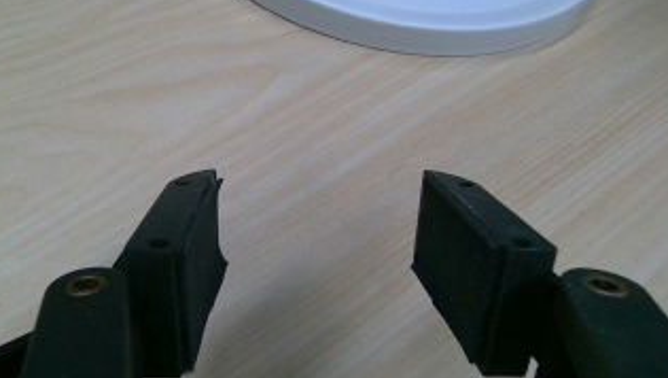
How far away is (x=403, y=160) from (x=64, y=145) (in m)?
0.110

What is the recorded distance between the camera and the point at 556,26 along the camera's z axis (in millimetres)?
204

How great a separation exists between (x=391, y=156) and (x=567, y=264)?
6.4cm

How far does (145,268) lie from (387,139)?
108 millimetres

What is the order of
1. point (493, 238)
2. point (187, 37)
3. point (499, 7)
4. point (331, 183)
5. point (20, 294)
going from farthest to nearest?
point (499, 7)
point (187, 37)
point (331, 183)
point (20, 294)
point (493, 238)

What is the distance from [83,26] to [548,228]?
17.8cm

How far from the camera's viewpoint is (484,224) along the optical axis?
8.3cm

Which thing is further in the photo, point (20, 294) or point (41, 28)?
point (41, 28)

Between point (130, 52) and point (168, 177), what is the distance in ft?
0.189

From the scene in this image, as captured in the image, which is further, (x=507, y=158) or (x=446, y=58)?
(x=446, y=58)

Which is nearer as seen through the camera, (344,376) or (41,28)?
(344,376)

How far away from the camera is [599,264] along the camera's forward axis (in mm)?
150

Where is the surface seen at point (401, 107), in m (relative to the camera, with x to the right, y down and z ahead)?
(0.024, -0.029, 0.171)

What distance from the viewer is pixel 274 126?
0.513ft

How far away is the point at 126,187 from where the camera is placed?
0.134 m

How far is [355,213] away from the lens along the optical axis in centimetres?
14.3

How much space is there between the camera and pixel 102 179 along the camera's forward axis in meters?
0.134

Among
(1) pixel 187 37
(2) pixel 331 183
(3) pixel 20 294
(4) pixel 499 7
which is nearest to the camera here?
(3) pixel 20 294

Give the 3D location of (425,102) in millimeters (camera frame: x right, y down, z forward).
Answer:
(33, -31, 174)

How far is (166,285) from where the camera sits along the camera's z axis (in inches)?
2.77

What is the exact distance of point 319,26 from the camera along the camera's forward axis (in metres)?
0.183

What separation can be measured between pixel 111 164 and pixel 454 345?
114 mm

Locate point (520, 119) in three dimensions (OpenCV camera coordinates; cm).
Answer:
(6.8, -2.5, 17.8)
